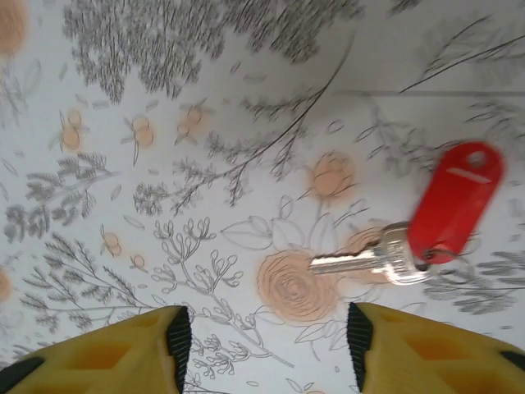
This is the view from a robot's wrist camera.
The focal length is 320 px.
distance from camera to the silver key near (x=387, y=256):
13.4 centimeters.
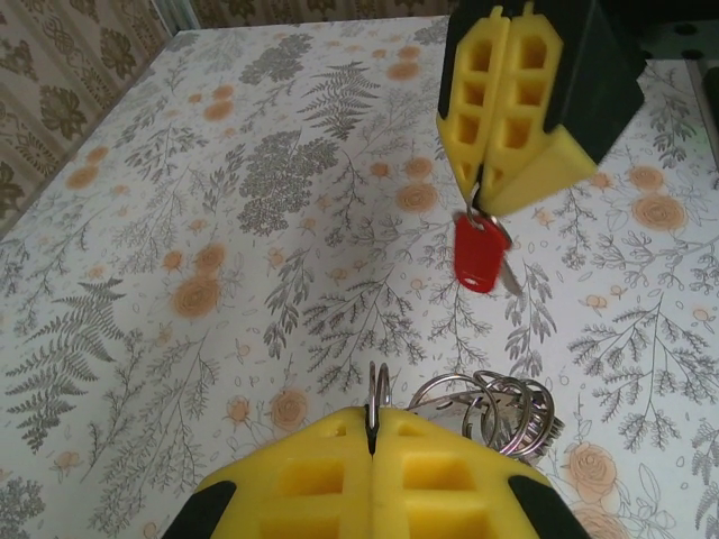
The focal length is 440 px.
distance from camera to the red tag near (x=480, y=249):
16.5 centimeters.
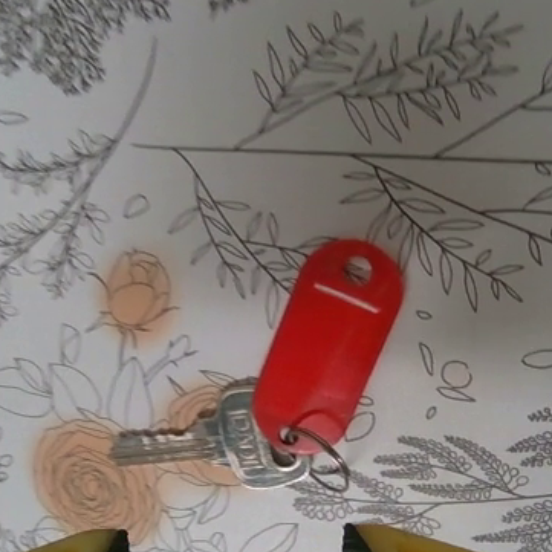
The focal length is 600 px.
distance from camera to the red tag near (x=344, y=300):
12.3 centimeters.
